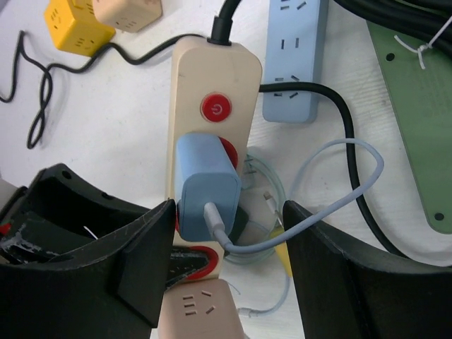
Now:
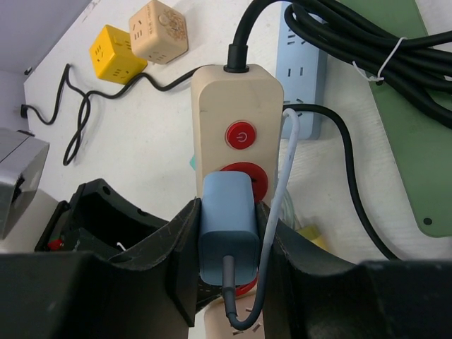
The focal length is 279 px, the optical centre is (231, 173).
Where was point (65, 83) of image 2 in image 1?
[20, 54]
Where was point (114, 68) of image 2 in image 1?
[75, 36]
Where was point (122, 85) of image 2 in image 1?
[87, 58]
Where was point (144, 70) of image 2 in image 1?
[112, 39]
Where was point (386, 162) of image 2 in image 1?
[390, 148]
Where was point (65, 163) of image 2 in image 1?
[29, 146]
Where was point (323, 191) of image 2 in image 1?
[319, 179]
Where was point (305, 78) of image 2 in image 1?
[301, 51]
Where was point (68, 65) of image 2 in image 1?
[22, 32]
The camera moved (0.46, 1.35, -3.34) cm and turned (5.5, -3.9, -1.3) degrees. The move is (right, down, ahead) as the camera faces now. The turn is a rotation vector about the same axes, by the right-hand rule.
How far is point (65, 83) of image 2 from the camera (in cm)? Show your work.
In image 1: (20, 54)
Lens distortion: small
Corrected for the turn = (20, 54) rotated by (-5.5, 3.9, 1.3) degrees = (57, 85)
Disparity in x = 57 - 65 = -8 px, too small to triangulate
Depth ~ 63.1 cm
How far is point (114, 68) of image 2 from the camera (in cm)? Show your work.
In image 1: (75, 36)
Lens distortion: small
Corrected for the turn = (75, 36) rotated by (-5.5, 3.9, 1.3) degrees = (107, 69)
Disparity in x = 107 - 114 = -7 px, too small to triangulate
Depth ~ 42.4 cm
